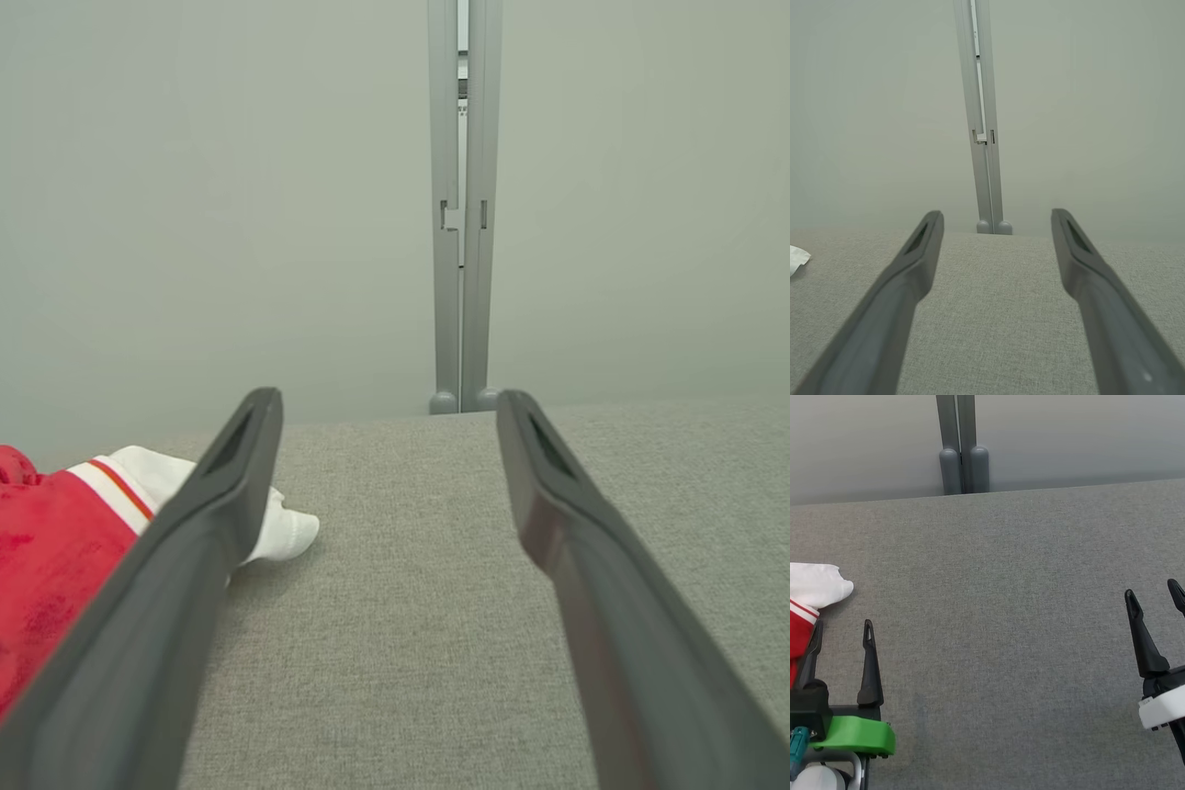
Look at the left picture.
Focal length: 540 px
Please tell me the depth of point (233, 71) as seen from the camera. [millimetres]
about 578 millimetres
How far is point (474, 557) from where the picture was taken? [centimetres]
about 29.4 centimetres
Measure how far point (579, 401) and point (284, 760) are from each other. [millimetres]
about 669 millimetres
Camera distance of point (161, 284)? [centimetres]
about 68.0 centimetres
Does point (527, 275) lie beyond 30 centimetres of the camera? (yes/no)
yes
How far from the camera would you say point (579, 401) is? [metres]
about 0.785 metres
